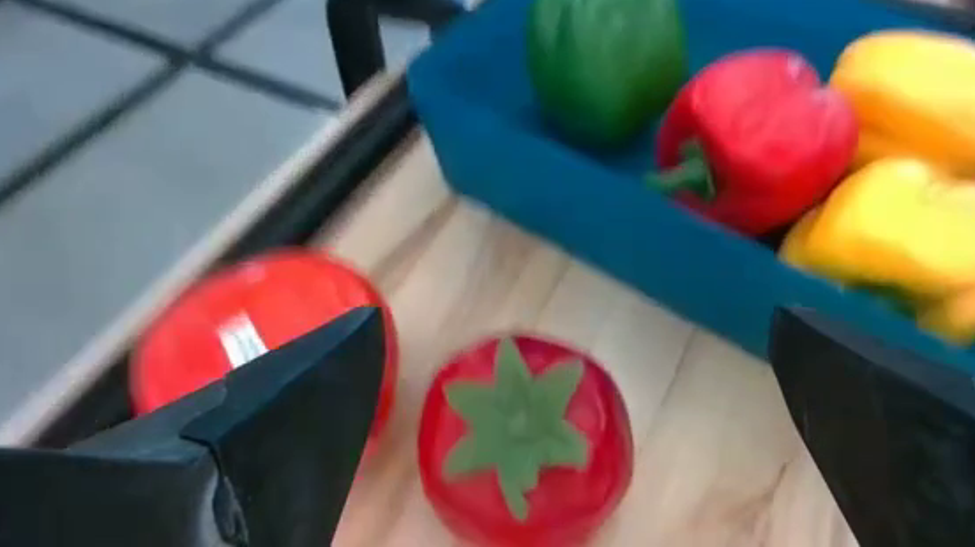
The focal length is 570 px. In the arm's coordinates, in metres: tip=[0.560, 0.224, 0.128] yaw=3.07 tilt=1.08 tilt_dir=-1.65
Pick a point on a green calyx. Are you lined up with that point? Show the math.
Green calyx: pixel (521, 440)
Going straight down, the gripper lands at: (560, 443)
Offset right in the picture ≈ -0.010 m
Offset up in the picture ≈ 0.001 m
Picture right, in the arm's axes = (cos(yaw), sin(yaw)) = (cos(3.07), sin(3.07)) = (-0.997, 0.072)
Picture up, in the arm's axes = (-sin(yaw), cos(yaw)) = (-0.072, -0.997)
Move = offset right · picture right + offset up · picture up = -0.010 · (-0.997, 0.072) + 0.001 · (-0.072, -0.997) = (0.010, -0.002) m
Target = tip + move = (0.560, 0.224) + (0.010, -0.002) = (0.570, 0.222) m
Length of the move = √(0.010² + (-0.002)²) = 0.010 m
Lined up (within 0.02 m)? 0.010 < 0.02, so yes
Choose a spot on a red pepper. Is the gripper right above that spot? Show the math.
Red pepper: pixel (756, 138)
Going straight down, the gripper lands at: (560, 443)
Offset right in the picture ≈ 0.080 m
Offset up in the picture ≈ 0.116 m
Picture right, in the arm's axes = (cos(yaw), sin(yaw)) = (cos(3.07), sin(3.07)) = (-0.997, 0.072)
Picture up, in the arm's axes = (-sin(yaw), cos(yaw)) = (-0.072, -0.997)
Move = offset right · picture right + offset up · picture up = 0.080 · (-0.997, 0.072) + 0.116 · (-0.072, -0.997) = (-0.088, -0.110) m
Target = tip + move = (0.560, 0.224) + (-0.088, -0.110) = (0.472, 0.114) m
Length of the move = √((-0.088)² + (-0.110)²) = 0.141 m
Lined up (within 0.02 m)? 0.141 ≥ 0.02, so no
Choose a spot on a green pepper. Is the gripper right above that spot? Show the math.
Green pepper: pixel (608, 46)
Going straight down, the gripper lands at: (560, 443)
Offset right in the picture ≈ 0.028 m
Offset up in the picture ≈ 0.177 m
Picture right, in the arm's axes = (cos(yaw), sin(yaw)) = (cos(3.07), sin(3.07)) = (-0.997, 0.072)
Picture up, in the arm's axes = (-sin(yaw), cos(yaw)) = (-0.072, -0.997)
Move = offset right · picture right + offset up · picture up = 0.028 · (-0.997, 0.072) + 0.177 · (-0.072, -0.997) = (-0.041, -0.174) m
Target = tip + move = (0.560, 0.224) + (-0.041, -0.174) = (0.519, 0.050) m
Length of the move = √((-0.041)² + (-0.174)²) = 0.179 m
Lined up (within 0.02 m)? 0.179 ≥ 0.02, so no
